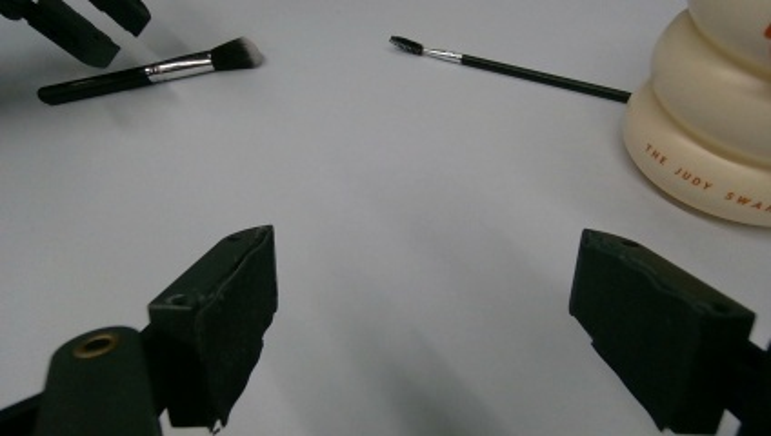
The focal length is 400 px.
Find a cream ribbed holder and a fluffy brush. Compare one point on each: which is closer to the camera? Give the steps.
Cream ribbed holder: at (697, 122), depth ~ 15.7 cm
Fluffy brush: at (237, 55), depth ~ 29.0 cm
Compare the depths: 15.7 < 29.0
Closer: cream ribbed holder
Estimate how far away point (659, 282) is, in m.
0.071
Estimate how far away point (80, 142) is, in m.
0.256
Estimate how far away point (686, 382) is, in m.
0.065
